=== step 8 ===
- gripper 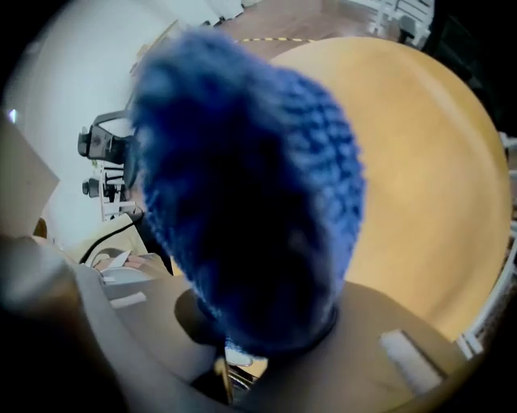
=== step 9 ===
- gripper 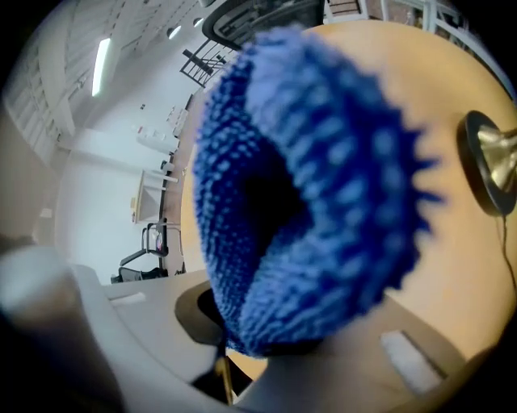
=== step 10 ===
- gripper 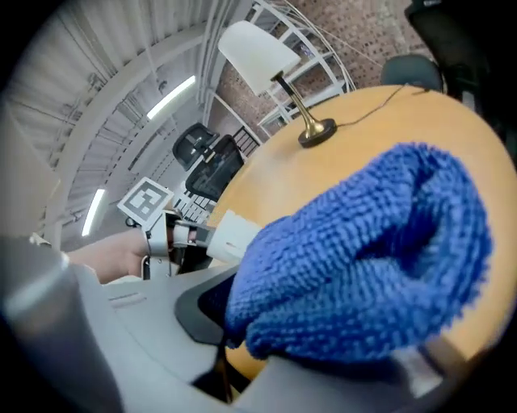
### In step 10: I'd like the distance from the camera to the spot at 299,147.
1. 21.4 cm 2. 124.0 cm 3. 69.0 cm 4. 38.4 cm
4

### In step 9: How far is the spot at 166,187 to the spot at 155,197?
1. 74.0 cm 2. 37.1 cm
2

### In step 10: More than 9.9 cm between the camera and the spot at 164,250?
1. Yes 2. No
1

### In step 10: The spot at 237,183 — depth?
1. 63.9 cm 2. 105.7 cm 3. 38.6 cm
1

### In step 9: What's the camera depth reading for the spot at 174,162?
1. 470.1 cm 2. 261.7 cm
2

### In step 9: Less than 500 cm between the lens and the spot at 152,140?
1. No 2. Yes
2

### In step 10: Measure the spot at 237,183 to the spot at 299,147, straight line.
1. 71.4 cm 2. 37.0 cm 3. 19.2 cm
2

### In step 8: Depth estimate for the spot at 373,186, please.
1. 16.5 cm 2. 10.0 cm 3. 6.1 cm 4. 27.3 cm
2

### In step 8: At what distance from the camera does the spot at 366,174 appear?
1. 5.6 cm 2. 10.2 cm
2

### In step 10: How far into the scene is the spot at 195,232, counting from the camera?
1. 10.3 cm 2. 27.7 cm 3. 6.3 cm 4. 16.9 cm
4

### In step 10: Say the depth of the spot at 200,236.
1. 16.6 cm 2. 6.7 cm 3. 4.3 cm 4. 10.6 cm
1

